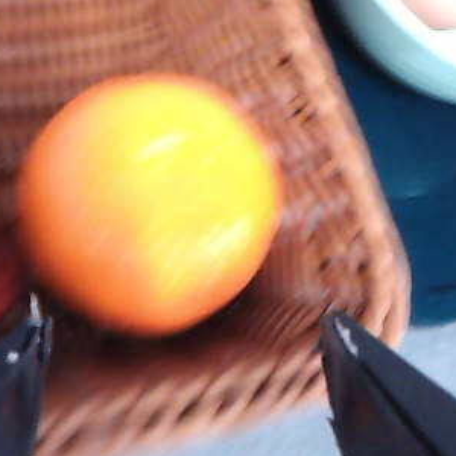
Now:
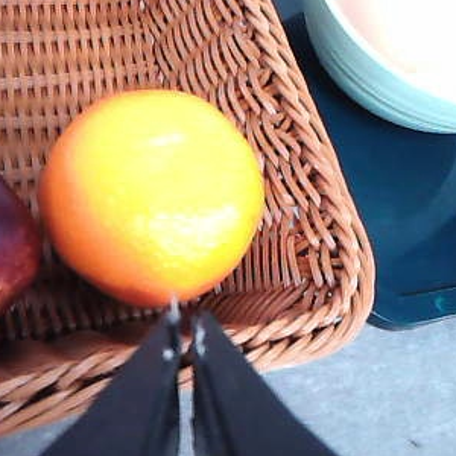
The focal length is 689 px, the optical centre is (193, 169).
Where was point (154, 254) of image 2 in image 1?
[151, 282]
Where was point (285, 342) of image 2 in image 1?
[304, 382]
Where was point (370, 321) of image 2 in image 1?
hidden
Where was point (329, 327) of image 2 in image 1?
hidden
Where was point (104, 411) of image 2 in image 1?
on the gripper
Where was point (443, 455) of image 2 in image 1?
out of view
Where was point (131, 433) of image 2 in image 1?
on the gripper
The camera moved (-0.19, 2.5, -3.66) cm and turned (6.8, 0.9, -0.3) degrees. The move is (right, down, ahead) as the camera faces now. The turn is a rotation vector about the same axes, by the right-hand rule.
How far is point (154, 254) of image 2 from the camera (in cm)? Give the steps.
In image 1: (151, 282)
Lens distortion: small
With the camera's turn undone = (151, 282) rotated by (-6.8, -0.9, 0.3) degrees = (138, 368)
Parallax in y = 368 - 254 = 114 px
Pixels from centre = 368 - 169 = 199 px
Depth = (focal length * move down - pixels from centre * move ahead) / parallax = (689 * 2.5 - 199 * (-3.66)) / 114 = (1722.5 - (-728.34)) / 114 = 2450.84 / 114 = 21.5 cm
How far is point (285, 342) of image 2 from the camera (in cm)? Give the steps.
In image 1: (304, 382)
Lens distortion: small
With the camera's turn undone = (304, 382) rotated by (-6.8, -0.9, 0.3) degrees = (296, 475)
Parallax in y = 475 - 342 = 133 px
Pixels from centre = 475 - 169 = 306 px
Depth = (focal length * move down - pixels from centre * move ahead) / parallax = (689 * 2.5 - 306 * (-3.66)) / 133 = (1722.5 - (-1119.96)) / 133 = 2842.46 / 133 = 21.4 cm
